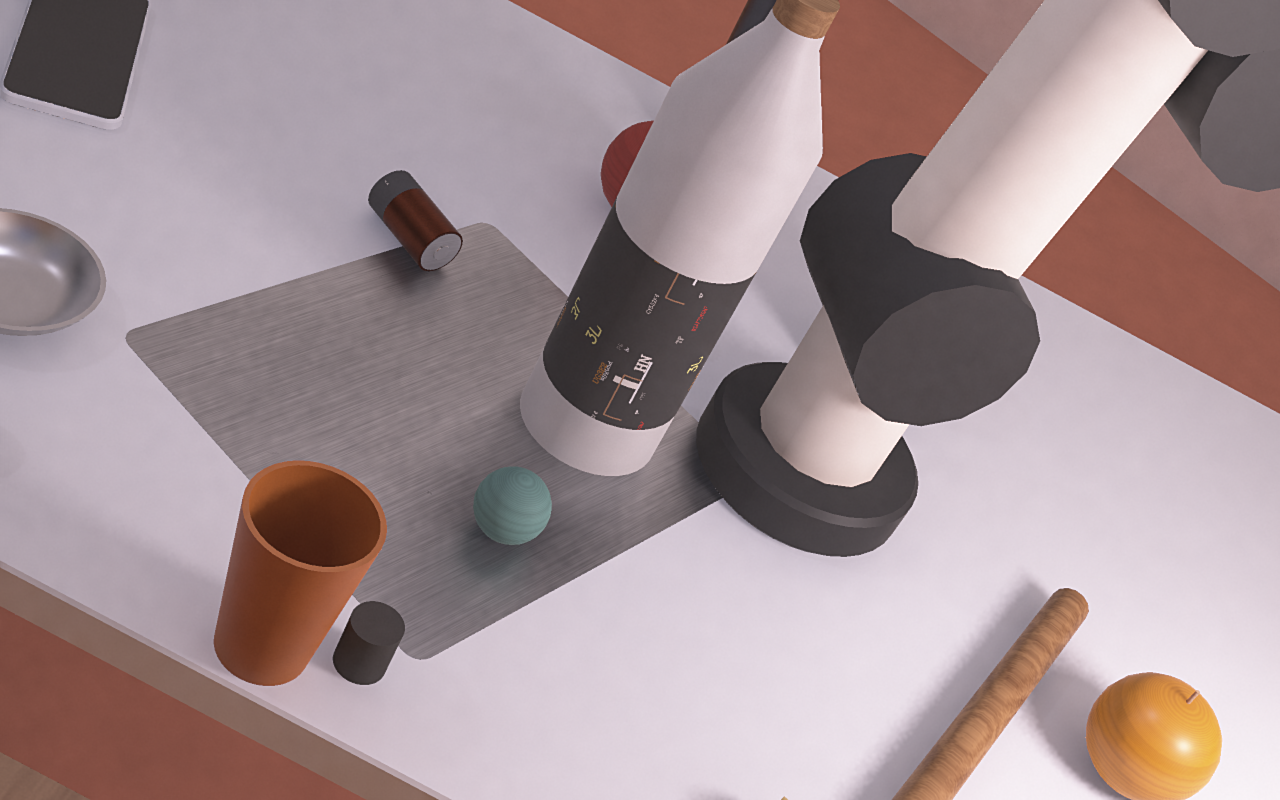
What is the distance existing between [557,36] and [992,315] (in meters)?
0.56

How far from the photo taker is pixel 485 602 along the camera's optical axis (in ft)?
3.07

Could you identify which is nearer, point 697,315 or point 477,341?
point 697,315

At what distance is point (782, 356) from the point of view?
1204 millimetres

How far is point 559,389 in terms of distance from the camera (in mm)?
1018

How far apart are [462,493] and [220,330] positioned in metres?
0.17

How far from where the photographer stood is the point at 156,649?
834 millimetres

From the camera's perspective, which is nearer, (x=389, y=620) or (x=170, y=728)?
(x=389, y=620)

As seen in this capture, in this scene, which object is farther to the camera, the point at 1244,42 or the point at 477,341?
the point at 477,341

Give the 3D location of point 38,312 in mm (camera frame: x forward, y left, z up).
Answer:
(954, 325, 47)

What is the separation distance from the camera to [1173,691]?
3.267 feet

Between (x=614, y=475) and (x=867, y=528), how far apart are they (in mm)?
155

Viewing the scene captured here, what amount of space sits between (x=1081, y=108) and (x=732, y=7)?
2.25m

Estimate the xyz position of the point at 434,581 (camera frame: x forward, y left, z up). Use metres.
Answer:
(0.931, 0.108, -0.096)

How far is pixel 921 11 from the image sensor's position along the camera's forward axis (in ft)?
10.94

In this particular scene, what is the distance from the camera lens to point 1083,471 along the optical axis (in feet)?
4.09

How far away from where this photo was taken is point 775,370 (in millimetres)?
1127
